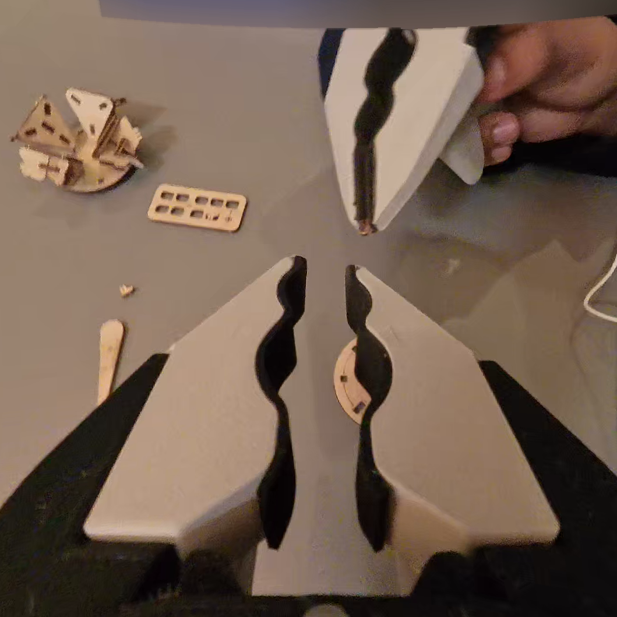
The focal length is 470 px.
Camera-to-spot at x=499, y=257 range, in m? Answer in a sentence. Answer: The spot at x=499, y=257 sits about 0.257 m away.
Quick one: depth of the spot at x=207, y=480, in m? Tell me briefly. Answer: Maybe 0.072 m.
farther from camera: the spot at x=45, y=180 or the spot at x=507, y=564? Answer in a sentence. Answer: It's the spot at x=45, y=180.
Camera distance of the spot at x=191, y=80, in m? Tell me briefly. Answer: 0.325 m from the camera.
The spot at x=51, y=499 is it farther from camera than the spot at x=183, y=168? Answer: No
